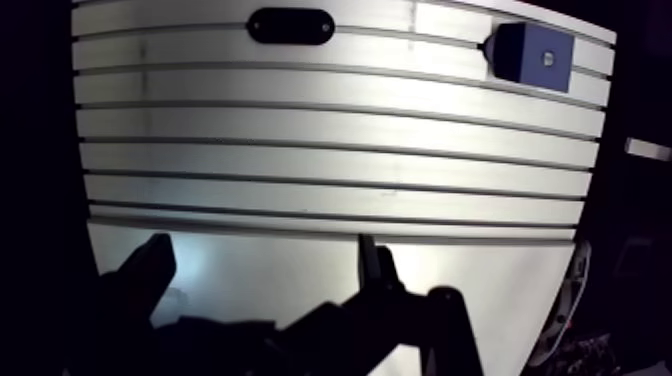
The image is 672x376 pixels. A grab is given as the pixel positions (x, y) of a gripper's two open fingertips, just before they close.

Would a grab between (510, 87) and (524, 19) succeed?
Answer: Yes

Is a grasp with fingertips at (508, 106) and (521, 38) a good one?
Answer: No

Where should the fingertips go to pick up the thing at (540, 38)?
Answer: [[525, 90], [532, 21]]

